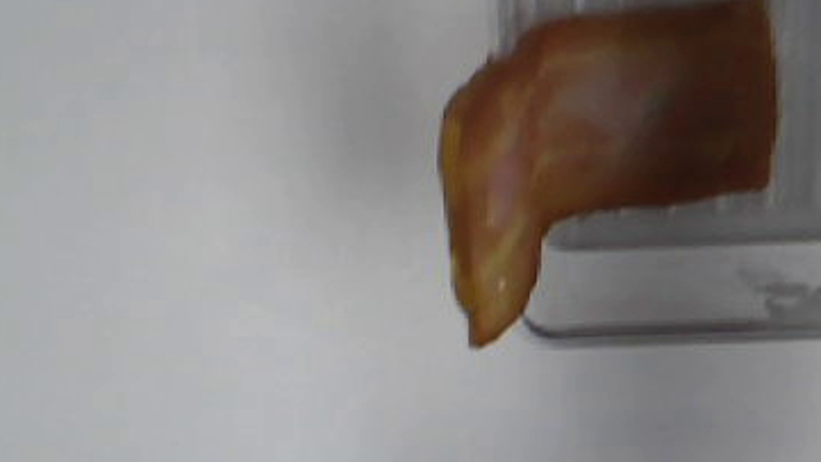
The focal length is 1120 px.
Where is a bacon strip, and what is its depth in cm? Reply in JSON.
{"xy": [633, 108], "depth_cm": 24.3}
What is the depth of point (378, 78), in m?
0.248
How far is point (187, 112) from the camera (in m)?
0.250
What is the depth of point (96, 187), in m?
0.256
